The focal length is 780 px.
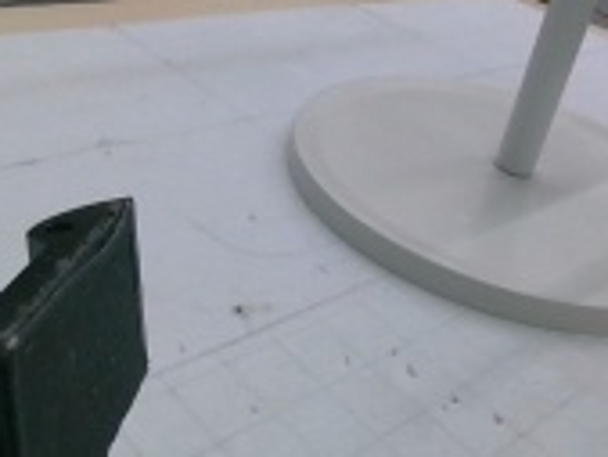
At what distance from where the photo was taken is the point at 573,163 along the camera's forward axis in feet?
1.263

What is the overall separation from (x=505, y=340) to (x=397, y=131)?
0.454 ft

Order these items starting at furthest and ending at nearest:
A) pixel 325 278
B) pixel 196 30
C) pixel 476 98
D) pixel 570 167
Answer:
1. pixel 196 30
2. pixel 476 98
3. pixel 570 167
4. pixel 325 278

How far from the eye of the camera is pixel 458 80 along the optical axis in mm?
455

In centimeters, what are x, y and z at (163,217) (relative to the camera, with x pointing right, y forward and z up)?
(-5.3, 30.2, 0.4)

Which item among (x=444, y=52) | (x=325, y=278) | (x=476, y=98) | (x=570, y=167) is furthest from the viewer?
(x=444, y=52)

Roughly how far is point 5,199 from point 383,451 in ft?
0.552

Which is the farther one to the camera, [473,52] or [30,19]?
[473,52]

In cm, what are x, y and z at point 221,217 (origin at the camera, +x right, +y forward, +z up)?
(-3.2, 30.9, 0.4)

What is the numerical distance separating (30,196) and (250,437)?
13.8cm

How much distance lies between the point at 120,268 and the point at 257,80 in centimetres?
34.6

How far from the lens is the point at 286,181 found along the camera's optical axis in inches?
13.48

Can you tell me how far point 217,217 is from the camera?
1.013 ft

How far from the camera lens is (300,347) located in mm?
252

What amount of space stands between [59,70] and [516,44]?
13.62 inches

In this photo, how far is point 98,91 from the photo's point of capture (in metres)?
0.385

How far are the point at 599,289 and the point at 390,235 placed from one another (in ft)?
0.267

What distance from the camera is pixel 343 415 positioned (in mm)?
230

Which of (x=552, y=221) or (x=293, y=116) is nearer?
(x=552, y=221)

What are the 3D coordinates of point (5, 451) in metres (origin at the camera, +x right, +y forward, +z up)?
(-0.026, 0.069, -0.019)

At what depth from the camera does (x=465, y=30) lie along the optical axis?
0.589m

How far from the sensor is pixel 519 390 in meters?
0.252

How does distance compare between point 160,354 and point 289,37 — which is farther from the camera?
point 289,37
